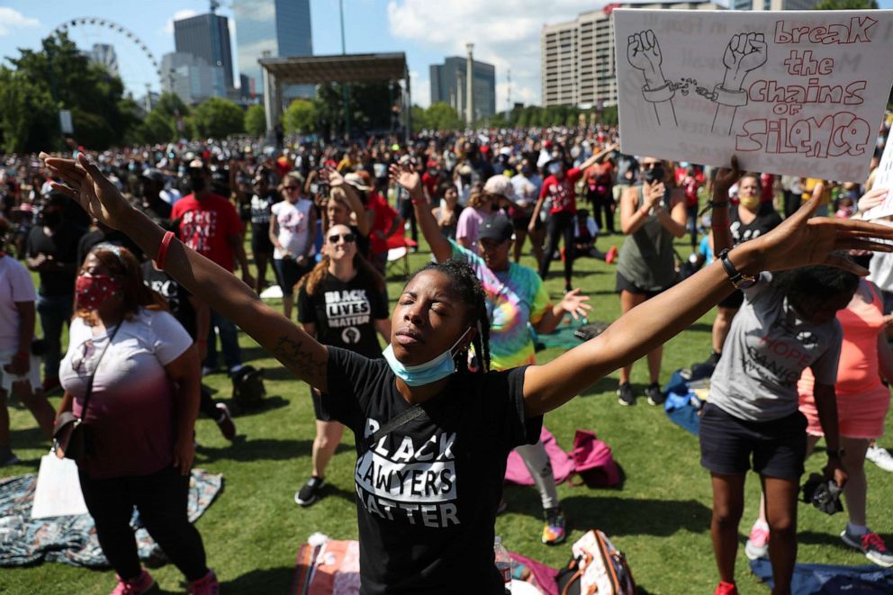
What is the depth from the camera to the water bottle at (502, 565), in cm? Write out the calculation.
Edge pixels: (502, 541), (505, 594)
Physical size across the line of sight: about 21.5 cm
Size in the image = sqrt((505 - 502)^2 + (594 - 541)^2) = 53 px
Focal length: about 610 px
Depth = focal length * physical size / size in the image = 610 * 21.5 / 53 = 247.5 cm
